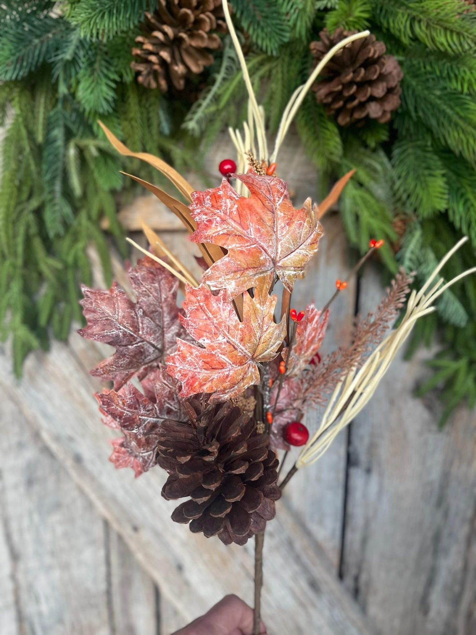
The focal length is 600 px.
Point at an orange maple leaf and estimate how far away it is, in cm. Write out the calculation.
Position in the image: (254, 234)
Endpoints: (191, 212), (314, 252)
Size in the image = sqrt((314 - 191)**2 + (252 - 212)**2) = 129 px
Physical size ~ 6.6 cm
Distance = focal length * physical size / size in the image = 600 * 6.6 / 129 = 30.7 cm
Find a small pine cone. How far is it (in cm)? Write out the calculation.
Position in the image: (219, 472)
Endpoints: (190, 401), (247, 539)
Size in the image = sqrt((247 - 190)**2 + (539 - 401)**2) = 149 px
Physical size ~ 7.9 cm
Distance = focal length * physical size / size in the image = 600 * 7.9 / 149 = 31.8 cm
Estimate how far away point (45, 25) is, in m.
0.458
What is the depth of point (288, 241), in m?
0.307
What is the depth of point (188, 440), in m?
0.317
